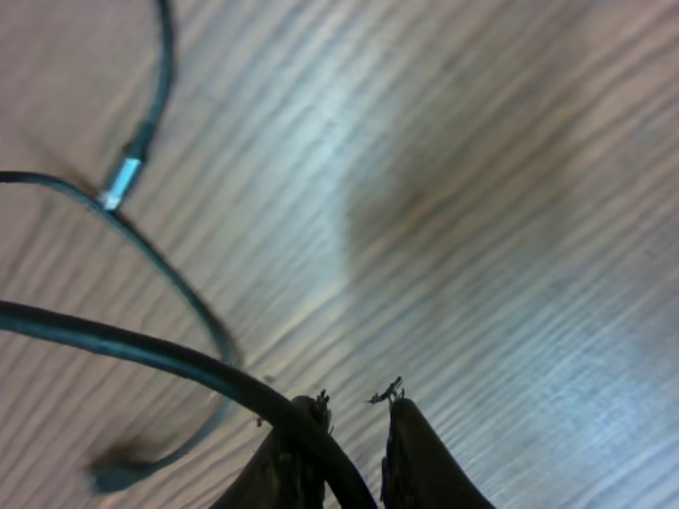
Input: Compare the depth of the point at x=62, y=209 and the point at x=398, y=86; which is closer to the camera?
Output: The point at x=398, y=86
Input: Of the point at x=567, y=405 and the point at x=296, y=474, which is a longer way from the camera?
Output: The point at x=567, y=405
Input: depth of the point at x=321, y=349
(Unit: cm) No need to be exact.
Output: About 22 centimeters
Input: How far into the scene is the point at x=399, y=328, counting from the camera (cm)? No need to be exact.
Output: About 21 centimeters
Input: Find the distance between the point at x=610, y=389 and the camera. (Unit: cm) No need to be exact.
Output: About 20 centimeters
